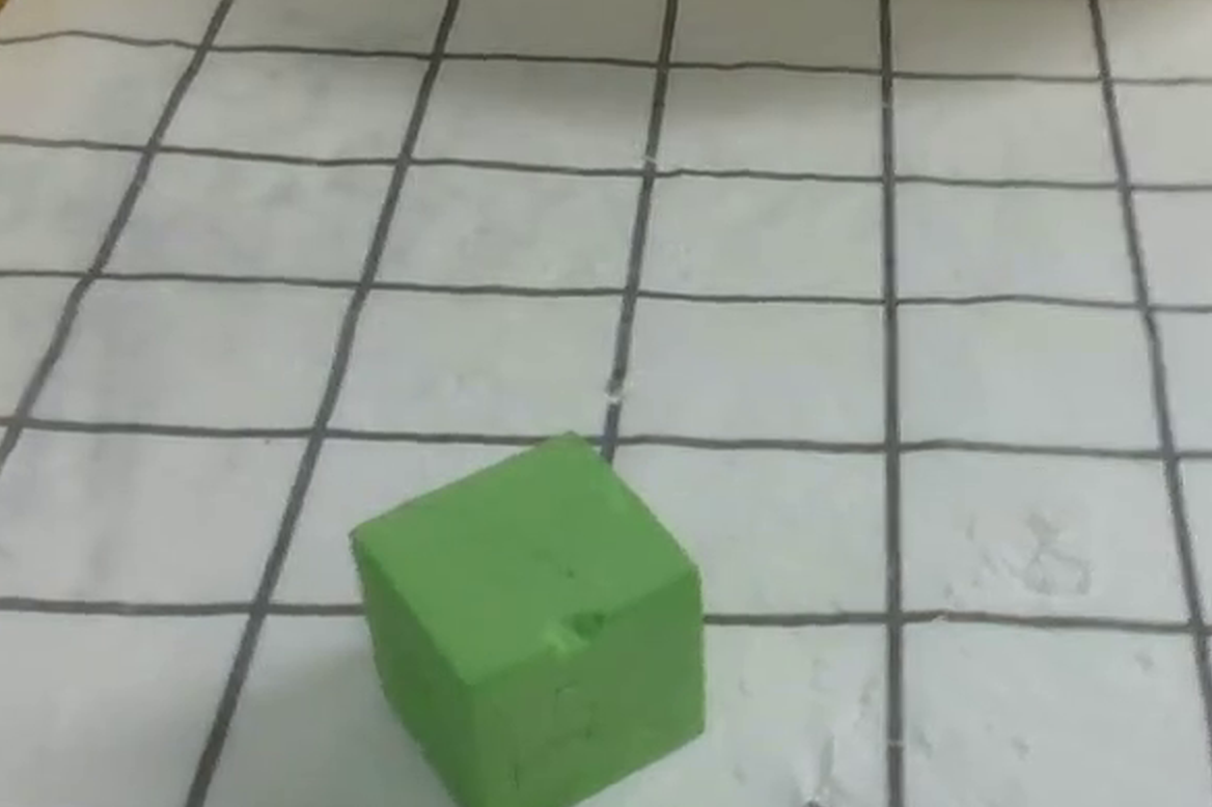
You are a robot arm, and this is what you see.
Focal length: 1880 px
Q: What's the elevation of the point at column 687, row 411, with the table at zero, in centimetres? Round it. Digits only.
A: 0
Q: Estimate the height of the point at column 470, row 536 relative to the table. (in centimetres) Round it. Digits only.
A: 4
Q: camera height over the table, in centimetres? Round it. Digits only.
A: 22
